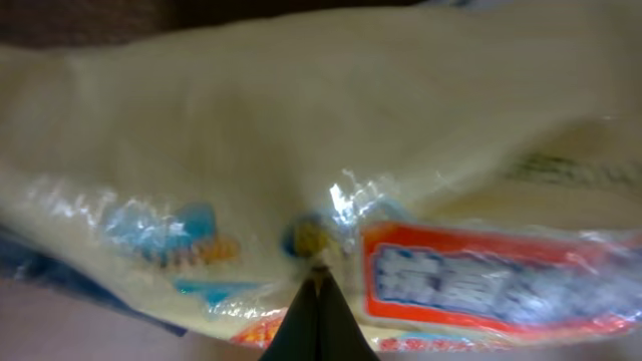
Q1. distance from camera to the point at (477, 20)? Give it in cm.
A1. 8.9 cm.

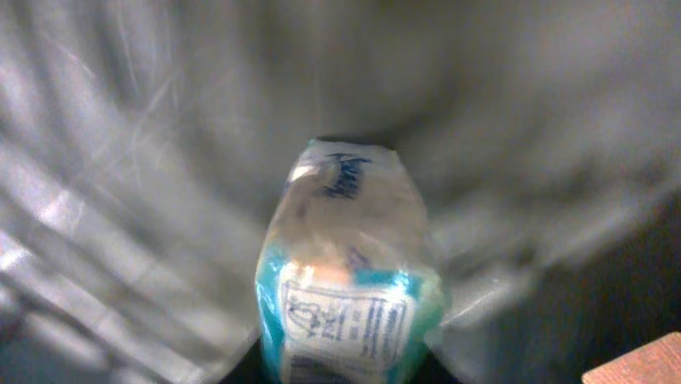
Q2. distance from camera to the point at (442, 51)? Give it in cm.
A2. 8.1 cm.

